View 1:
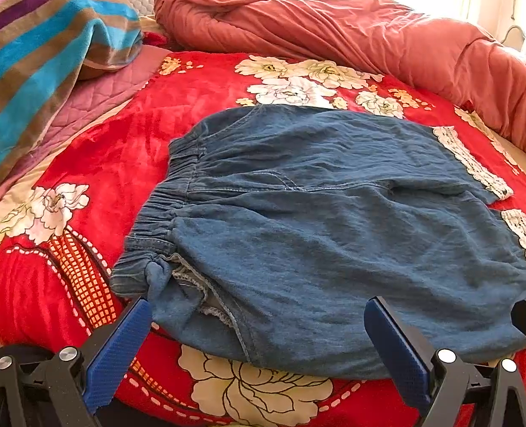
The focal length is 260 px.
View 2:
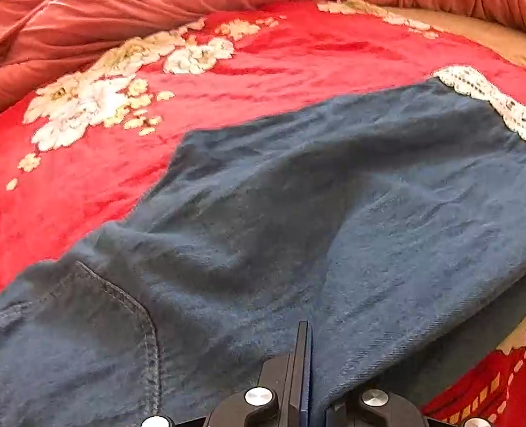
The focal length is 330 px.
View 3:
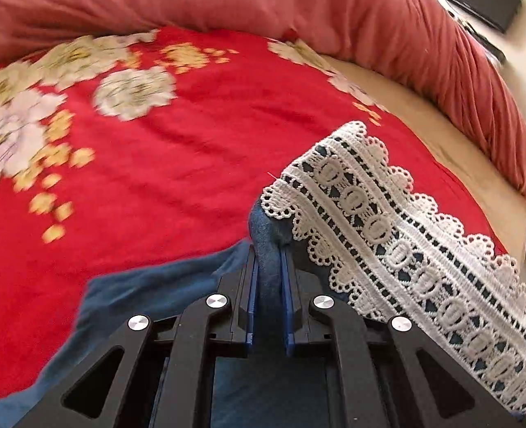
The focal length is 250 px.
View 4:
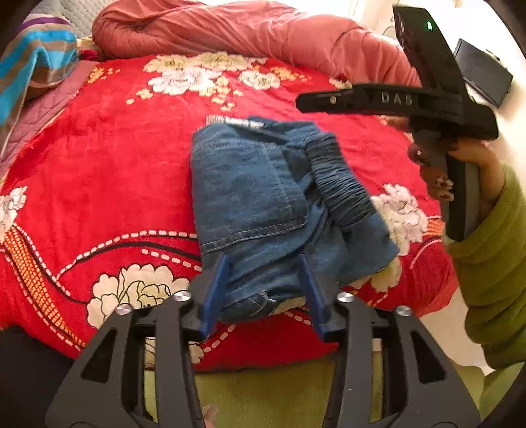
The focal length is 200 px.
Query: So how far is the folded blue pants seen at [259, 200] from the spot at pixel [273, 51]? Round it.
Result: Approx. 61 cm.
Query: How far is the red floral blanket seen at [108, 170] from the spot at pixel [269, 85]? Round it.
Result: Approx. 37 cm.
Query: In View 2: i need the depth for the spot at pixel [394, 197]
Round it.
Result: Approx. 16 cm.
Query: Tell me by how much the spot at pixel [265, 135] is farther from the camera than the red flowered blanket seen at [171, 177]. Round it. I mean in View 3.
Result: Approx. 6 cm.
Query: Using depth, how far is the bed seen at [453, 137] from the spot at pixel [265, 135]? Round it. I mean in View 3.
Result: Approx. 50 cm.
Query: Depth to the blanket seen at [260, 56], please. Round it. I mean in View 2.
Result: Approx. 40 cm.
